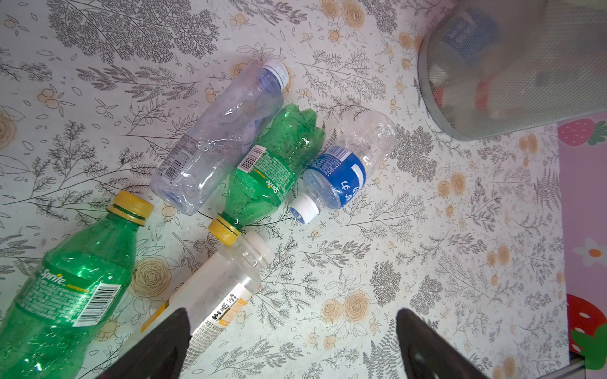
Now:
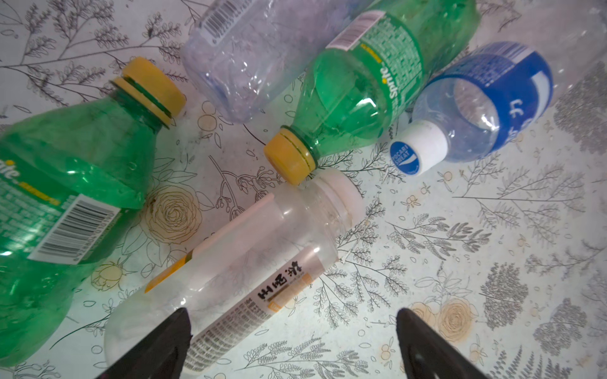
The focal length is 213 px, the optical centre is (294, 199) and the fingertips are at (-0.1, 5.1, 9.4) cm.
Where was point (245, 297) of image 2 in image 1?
[205, 321]
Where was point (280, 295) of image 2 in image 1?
[226, 314]
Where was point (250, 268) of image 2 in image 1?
[210, 301]
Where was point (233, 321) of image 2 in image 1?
[200, 339]
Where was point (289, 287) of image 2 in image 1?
[231, 309]
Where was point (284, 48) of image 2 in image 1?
[212, 173]
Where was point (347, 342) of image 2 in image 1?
[284, 337]
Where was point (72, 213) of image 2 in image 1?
[96, 294]
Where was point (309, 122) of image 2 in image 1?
[232, 208]
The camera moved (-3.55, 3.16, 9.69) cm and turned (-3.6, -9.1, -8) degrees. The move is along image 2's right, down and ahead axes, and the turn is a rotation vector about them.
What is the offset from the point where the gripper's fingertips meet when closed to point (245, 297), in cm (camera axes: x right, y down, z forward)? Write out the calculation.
In image 1: (205, 321)
Lens distortion: small, but non-square pixels can throw off triangulation
Depth ≈ 10.5 cm
Right of the camera ≈ -2.4 cm
Down from the camera ≈ 4.6 cm
From the fingertips = (right, down, depth) − fingertips = (-2.4, 4.6, 10.5) − (-0.1, 5.1, 9.4) = (-2.3, -0.5, 1.1) cm
If I closed now, would that point be between the fingertips? maybe
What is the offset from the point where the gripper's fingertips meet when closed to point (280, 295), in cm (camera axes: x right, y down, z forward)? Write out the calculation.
In image 1: (226, 314)
Lens distortion: small
With the camera's turn undone = (226, 314) rotated by (3.6, 9.1, 8) degrees = (250, 286)
Parallax in x = 250 − 280 = -30 px
Pixels from centre = 250 − 294 = -44 px
Depth = (focal length × move right − pixels from centre × move ahead) / parallax = (213 × (-3.55) − (-44) × 9.69) / (-30) = (-756.15 − (-426.36)) / (-30) = -329.79 / (-30) = 11.0 cm
Right of the camera ≈ -0.7 cm
Down from the camera ≈ 4.6 cm
From the fingertips = (right, down, depth) − fingertips = (-0.7, 4.6, 11.0) − (-0.1, 5.1, 9.4) = (-0.6, -0.5, 1.6) cm
If I closed now, would that point be between the fingertips? no
